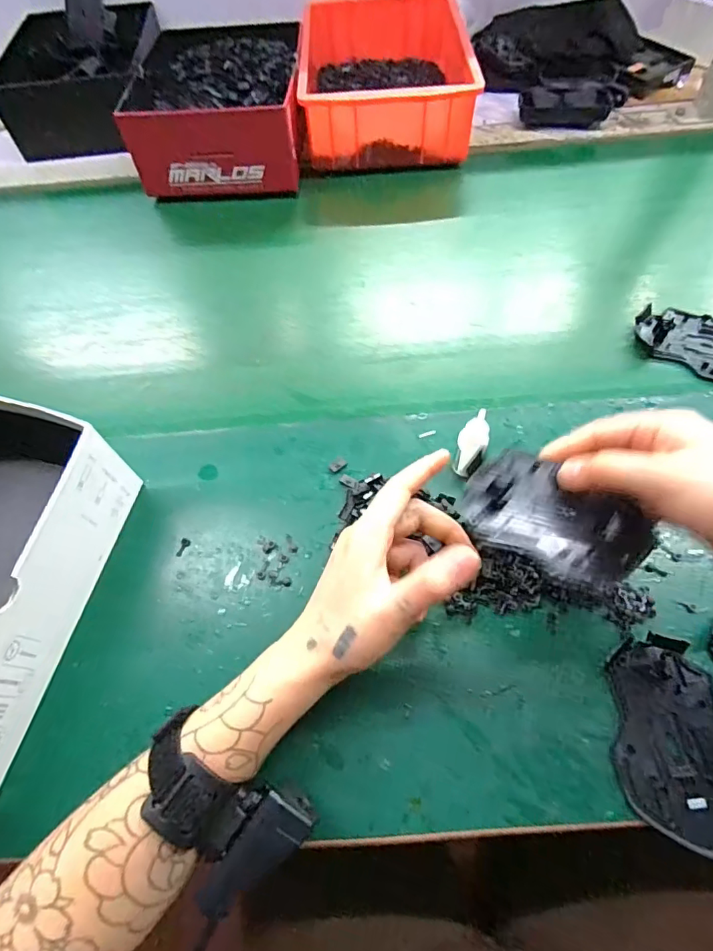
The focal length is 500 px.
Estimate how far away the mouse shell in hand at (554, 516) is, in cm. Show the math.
Endpoints: (466, 481), (643, 561)
Physical size ≈ 11.4 cm
Size in pixels = sqrt((643 - 466)^2 + (561 - 481)^2) = 194 px
Depth = focal length * physical size / size in pixels = 500 * 11.4 / 194 = 29.4 cm
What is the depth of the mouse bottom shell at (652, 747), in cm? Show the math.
Endpoints: (659, 635), (658, 831)
Physical size ≈ 12.1 cm
Size in pixels = sqrt((659 - 658)^2 + (831 - 635)^2) = 196 px
Depth = focal length * physical size / size in pixels = 500 * 12.1 / 196 = 30.9 cm
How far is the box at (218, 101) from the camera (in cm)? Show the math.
Endpoints: (114, 113), (299, 113)
Physical size ≈ 23.2 cm
Size in pixels = 299 - 114 = 185 px
Depth = focal length * physical size / size in pixels = 500 * 23.2 / 185 = 62.7 cm
